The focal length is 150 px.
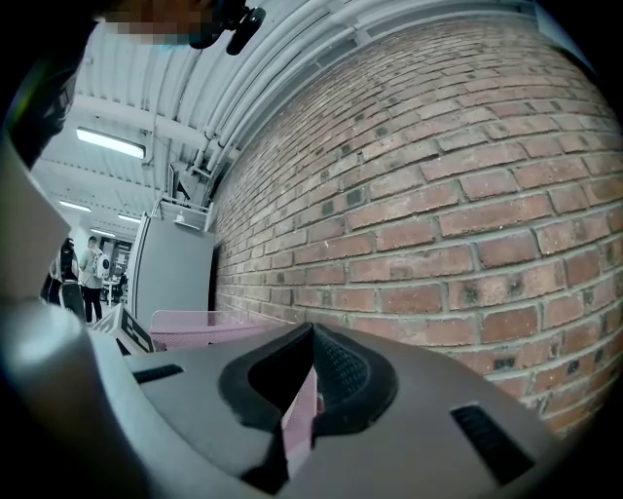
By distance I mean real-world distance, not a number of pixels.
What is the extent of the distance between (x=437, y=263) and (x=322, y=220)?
0.29 meters

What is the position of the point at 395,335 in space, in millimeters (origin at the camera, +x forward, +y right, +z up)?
(222, 151, -157)

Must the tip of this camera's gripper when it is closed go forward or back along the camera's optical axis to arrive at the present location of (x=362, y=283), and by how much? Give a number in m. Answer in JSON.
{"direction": "forward", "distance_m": 0.182}

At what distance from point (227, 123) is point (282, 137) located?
3.170 feet

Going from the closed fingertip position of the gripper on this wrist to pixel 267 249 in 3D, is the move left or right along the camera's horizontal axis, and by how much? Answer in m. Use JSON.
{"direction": "left", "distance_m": 0.170}

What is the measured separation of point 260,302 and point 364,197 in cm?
51.0

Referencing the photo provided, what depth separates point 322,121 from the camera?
49.4 centimetres

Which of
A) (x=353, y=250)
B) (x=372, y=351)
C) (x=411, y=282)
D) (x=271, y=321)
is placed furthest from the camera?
(x=271, y=321)

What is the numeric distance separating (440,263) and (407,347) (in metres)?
0.21

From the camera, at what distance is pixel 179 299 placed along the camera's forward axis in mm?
766

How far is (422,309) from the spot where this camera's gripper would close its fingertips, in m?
0.22

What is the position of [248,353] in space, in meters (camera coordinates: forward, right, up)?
(0.061, -0.031, -0.052)

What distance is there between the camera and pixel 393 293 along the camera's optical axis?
243mm

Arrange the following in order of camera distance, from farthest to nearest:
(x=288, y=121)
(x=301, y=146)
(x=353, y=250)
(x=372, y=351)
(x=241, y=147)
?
(x=241, y=147)
(x=288, y=121)
(x=301, y=146)
(x=353, y=250)
(x=372, y=351)

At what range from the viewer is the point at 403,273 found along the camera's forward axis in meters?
0.24

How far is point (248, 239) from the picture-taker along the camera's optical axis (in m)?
0.71

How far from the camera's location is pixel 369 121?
33.9cm

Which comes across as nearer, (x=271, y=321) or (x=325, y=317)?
(x=325, y=317)

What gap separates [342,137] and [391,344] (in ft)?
1.74

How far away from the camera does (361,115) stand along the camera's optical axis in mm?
362

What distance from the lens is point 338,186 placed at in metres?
0.38

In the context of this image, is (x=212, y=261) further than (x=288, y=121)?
Yes

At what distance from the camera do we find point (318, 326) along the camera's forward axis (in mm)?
99

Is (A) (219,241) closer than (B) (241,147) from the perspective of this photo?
Yes

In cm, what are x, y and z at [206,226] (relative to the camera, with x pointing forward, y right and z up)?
(143.3, -118.0, 25.3)

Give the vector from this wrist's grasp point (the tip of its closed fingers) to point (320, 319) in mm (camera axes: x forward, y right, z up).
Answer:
(232, 28, -118)

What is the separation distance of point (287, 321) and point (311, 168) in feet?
1.66
